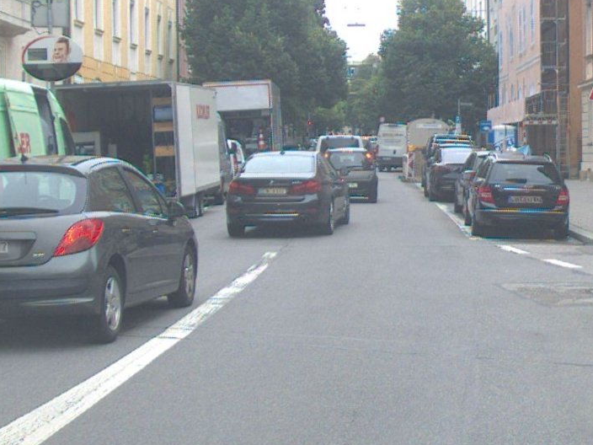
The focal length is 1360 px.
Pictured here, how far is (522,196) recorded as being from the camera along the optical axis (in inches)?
931

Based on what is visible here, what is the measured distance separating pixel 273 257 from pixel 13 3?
22.1m

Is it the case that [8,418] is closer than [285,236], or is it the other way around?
[8,418]

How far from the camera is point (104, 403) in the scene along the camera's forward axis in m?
8.73

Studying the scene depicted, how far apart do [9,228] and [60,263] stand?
1.59 ft

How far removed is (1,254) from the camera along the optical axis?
10.9 m

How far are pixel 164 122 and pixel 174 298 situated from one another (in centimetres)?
1638

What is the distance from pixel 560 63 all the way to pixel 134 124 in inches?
1236

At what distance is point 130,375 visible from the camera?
31.9 feet

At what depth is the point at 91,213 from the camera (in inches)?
439

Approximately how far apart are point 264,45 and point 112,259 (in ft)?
188

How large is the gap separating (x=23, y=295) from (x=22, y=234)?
45 cm

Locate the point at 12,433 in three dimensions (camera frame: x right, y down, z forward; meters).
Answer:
(-1.55, 1.10, 7.85)

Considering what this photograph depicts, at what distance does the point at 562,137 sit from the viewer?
62089mm

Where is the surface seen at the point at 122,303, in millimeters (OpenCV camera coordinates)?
(-1417, 631, 11585)

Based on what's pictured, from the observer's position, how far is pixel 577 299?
1372 cm

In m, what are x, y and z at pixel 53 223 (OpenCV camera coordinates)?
(-1.86, 0.00, 10.92)

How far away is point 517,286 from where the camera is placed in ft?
49.6

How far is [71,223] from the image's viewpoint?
10929 mm
